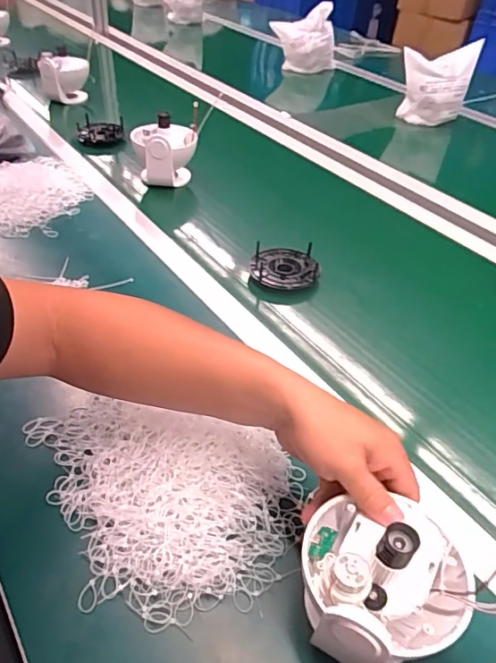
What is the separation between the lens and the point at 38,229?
0.80 metres

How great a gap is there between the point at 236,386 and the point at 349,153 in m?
0.86

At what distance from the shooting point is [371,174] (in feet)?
3.48

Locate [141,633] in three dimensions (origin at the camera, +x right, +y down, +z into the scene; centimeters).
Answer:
(-8.3, 23.4, 36.6)

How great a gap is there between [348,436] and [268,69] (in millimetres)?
2106

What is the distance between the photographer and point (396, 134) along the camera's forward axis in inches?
51.45

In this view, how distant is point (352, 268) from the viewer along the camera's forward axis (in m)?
0.86

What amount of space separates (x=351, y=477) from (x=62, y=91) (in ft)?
3.95

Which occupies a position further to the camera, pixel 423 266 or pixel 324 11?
pixel 324 11

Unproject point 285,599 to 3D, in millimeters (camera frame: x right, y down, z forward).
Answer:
(31, 220, 395)

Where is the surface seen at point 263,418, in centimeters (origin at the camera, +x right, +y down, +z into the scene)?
(1.2, 7.2, 40.7)

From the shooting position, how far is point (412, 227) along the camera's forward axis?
92.0 centimetres

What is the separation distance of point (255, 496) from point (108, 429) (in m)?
0.16

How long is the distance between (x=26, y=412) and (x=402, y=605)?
16.16 inches

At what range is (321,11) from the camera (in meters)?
1.50

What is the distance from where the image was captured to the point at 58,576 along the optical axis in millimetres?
396

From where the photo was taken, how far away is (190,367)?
0.41m

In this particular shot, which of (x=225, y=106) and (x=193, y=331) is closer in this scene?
(x=193, y=331)

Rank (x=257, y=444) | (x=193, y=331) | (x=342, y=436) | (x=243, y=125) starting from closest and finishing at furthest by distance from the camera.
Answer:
(x=342, y=436) < (x=193, y=331) < (x=257, y=444) < (x=243, y=125)

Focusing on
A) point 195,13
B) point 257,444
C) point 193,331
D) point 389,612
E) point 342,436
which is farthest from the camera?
point 195,13

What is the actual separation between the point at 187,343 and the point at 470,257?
2.002 feet

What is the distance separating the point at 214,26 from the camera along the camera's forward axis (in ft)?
7.10
